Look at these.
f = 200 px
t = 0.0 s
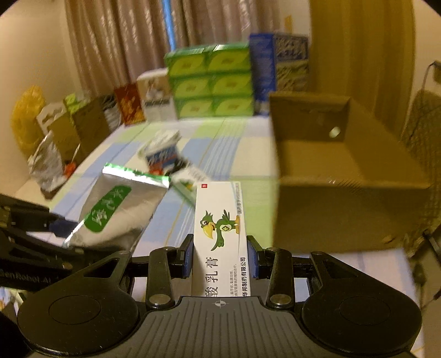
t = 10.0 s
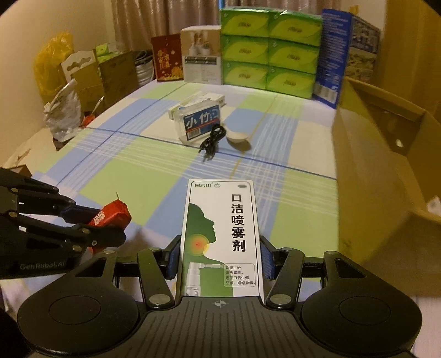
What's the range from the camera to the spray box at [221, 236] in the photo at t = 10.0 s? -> 0.124 m
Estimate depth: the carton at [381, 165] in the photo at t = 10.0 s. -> 0.133 m
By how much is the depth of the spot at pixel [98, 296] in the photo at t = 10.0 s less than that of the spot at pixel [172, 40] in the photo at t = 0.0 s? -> 1.144 m
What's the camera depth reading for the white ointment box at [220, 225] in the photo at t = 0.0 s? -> 0.135 m
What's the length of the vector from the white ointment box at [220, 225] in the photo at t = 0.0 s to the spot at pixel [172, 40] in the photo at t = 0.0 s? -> 1.586 m
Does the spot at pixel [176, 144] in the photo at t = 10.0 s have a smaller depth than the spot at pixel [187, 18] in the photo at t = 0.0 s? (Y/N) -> Y
